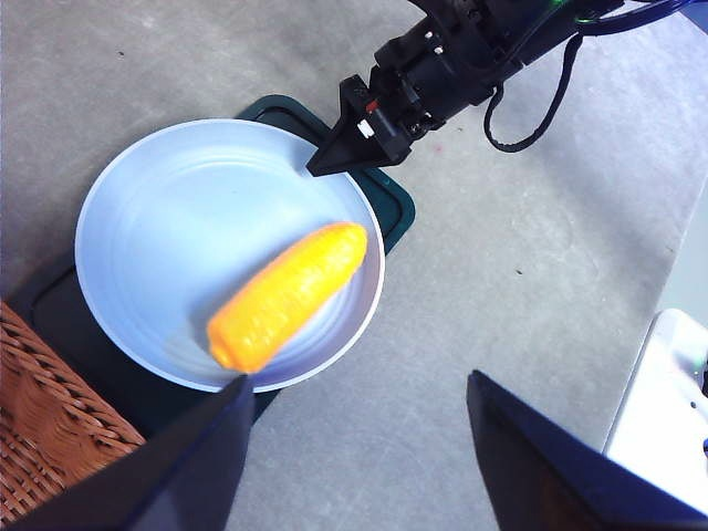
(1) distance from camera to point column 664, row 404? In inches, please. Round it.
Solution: around 17 in
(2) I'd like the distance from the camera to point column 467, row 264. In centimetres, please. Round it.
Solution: around 43 cm
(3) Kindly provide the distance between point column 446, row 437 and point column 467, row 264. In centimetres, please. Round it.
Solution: around 14 cm
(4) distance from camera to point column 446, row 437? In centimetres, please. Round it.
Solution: around 37 cm
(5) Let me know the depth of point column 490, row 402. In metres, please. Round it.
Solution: around 0.10 m
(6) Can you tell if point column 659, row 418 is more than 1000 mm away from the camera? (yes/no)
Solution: no
